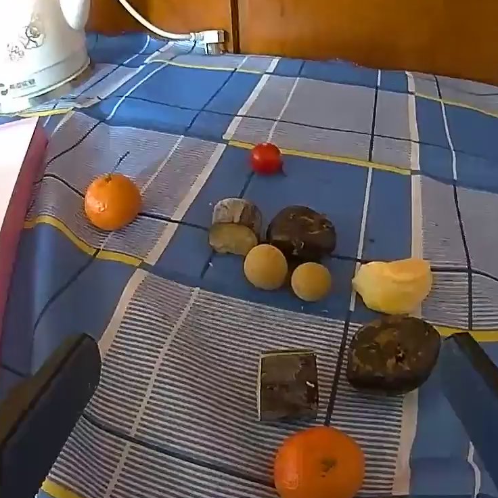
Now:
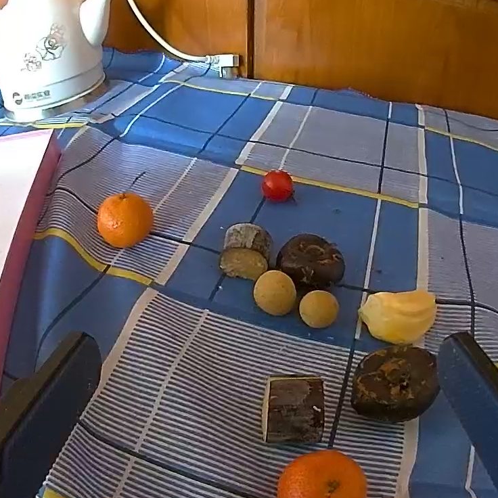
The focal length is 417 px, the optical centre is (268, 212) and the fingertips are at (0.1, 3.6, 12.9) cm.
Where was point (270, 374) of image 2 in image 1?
[263, 350]
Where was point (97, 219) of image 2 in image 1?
[84, 203]
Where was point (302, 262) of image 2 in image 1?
[292, 235]
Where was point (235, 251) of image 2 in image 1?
[223, 226]
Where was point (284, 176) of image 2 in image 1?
[272, 149]
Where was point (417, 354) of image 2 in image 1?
[412, 324]
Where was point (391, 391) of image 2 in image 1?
[387, 363]
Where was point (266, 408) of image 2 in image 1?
[259, 385]
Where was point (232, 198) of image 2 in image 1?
[220, 174]
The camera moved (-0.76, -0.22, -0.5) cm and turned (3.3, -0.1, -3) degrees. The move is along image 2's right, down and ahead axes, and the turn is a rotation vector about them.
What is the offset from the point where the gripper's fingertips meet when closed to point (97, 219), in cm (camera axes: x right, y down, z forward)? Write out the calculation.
Match in image 1: (84, 203)
Lens distortion: too large to triangulate
Depth by eye ≈ 28.1 cm
Right of the camera ≈ -12.3 cm
Down from the camera ≈ 0.5 cm
Offset = (right, down, depth) - fingertips = (-12.3, 0.5, 28.1) - (0.1, 3.6, 12.9) = (-12.4, -3.1, 15.2) cm
Between the fingers? no
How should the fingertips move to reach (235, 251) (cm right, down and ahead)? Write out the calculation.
Match in image 1: (223, 226)
Lens distortion: small
With the camera's turn undone = (223, 226) rotated by (-3.3, 0.1, 3) degrees = (222, 248)
Disparity in x = 222 - 235 = -13 px
Pixels from centre = 222 - 268 = -46 px
Depth = (focal length × move right - pixels from centre × move ahead) / disparity = (417 × (-0.76) - (-46) × (-0.5)) / (-13) = (-316.92 - 23) / (-13) = -339.92 / (-13) = 26.1 cm
Right of the camera = (x - centre x) × depth / focal length = (235 - 268) × 26.1 / 417 = -2.1 cm
Down from the camera = (y - centre y) × depth / focal length = (251 - 212) × 26.1 / 417 = 2.4 cm
Offset = (right, down, depth) - fingertips = (-2.1, 2.4, 26.1) - (0.1, 3.6, 12.9) = (-2.2, -1.2, 13.2) cm
Between the fingers? no
